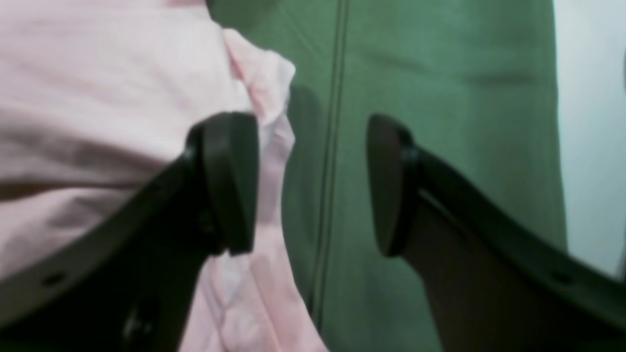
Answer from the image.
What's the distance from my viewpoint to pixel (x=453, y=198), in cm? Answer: 7.5 cm
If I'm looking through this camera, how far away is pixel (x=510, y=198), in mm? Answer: 235 mm
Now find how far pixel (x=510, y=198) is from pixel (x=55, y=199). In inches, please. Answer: 10.7 in
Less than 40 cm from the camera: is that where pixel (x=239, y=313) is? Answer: Yes
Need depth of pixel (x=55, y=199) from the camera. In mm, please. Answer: 157 mm
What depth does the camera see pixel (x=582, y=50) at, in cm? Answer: 27.5 cm
